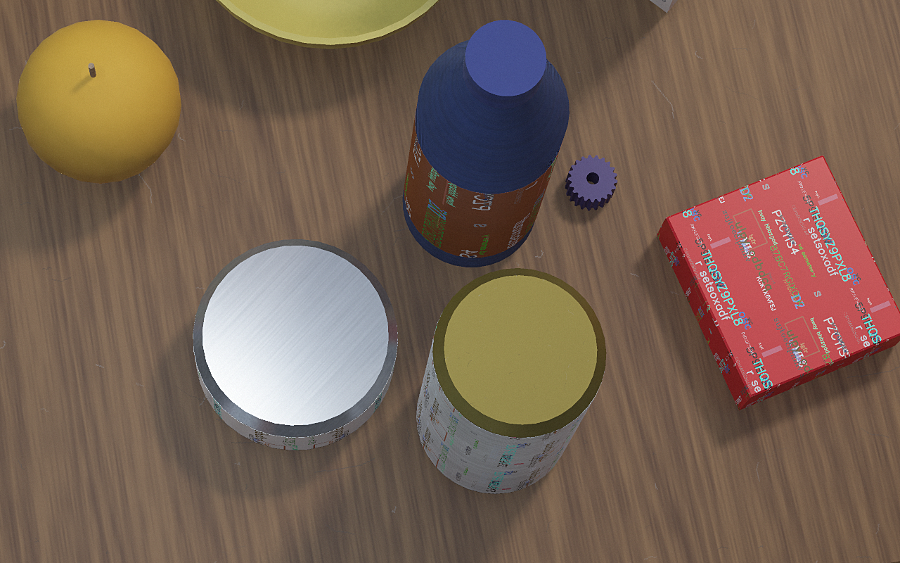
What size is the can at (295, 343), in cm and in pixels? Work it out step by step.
Real span ≈ 8.8 cm
Endpoints: (295, 239), (295, 450)
Apparent span = 450 - 239 = 211 px
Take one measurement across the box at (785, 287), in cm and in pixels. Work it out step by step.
Real span ≈ 8.8 cm
Endpoints: (739, 189), (825, 373)
Apparent span = √((825 - 739)² + (373 - 189)²) = 203 px
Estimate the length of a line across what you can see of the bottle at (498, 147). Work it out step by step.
Real span ≈ 5.8 cm
Endpoints: (414, 119), (553, 166)
Apparent span = √((553 - 414)² + (166 - 119)²) = 147 px
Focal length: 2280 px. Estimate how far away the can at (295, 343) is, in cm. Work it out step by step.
Depth = focal length × real span / apparent span = 2280 × 8.8 / 211 = 95.1 cm
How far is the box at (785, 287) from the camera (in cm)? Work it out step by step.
Depth = focal length × real span / apparent span = 2280 × 8.8 / 203 = 98.8 cm
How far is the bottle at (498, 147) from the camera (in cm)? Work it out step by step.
Depth = focal length × real span / apparent span = 2280 × 5.8 / 147 = 90.0 cm
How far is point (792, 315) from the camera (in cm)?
97.1
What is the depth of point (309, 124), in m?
1.01
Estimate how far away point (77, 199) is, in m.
0.99
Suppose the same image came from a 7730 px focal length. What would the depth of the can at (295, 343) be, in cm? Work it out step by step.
Depth = focal length × real span / apparent span = 7730 × 8.8 / 211 = 322.4 cm
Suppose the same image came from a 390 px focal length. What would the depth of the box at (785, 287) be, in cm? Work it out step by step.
Depth = focal length × real span / apparent span = 390 × 8.8 / 203 = 16.9 cm
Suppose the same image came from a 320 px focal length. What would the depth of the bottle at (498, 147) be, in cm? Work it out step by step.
Depth = focal length × real span / apparent span = 320 × 5.8 / 147 = 12.6 cm
